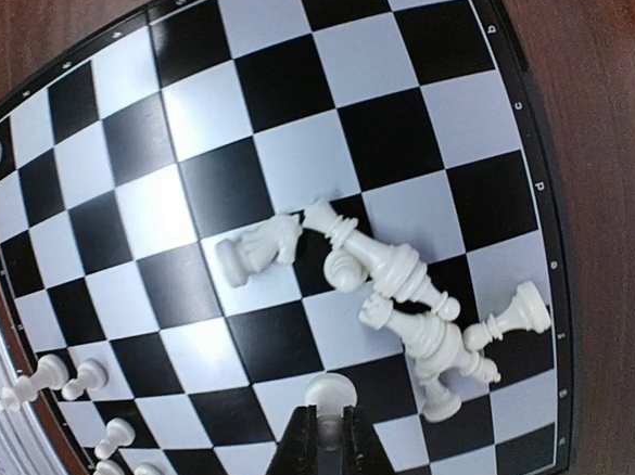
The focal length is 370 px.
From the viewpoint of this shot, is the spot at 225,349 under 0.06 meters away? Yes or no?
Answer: No
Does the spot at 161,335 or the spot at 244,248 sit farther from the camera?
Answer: The spot at 161,335
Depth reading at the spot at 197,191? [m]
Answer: Around 0.135 meters
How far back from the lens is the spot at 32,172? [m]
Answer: Around 0.142 meters
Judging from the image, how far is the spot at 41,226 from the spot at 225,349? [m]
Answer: Around 0.109 meters
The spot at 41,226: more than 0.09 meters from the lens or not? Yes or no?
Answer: Yes
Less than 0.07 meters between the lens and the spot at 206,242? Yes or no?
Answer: No
